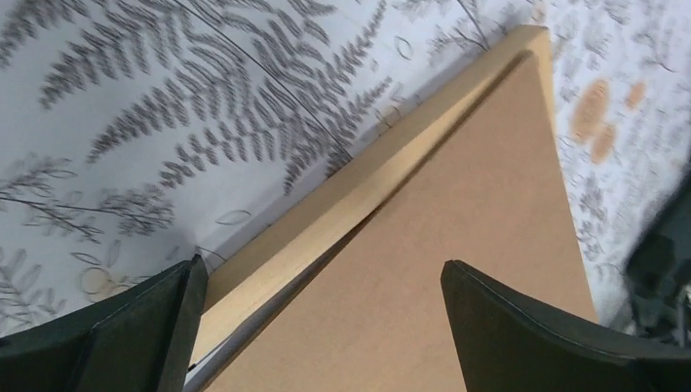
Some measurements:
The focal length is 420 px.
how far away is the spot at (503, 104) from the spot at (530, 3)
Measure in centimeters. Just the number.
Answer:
4.8
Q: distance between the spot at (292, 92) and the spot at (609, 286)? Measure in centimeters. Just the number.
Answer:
41.3
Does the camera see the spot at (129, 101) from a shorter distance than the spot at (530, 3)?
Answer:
Yes
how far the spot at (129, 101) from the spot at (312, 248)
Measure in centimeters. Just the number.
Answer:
8.0
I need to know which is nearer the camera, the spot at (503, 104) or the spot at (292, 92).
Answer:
spot at (292, 92)
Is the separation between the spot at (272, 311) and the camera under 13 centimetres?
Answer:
No
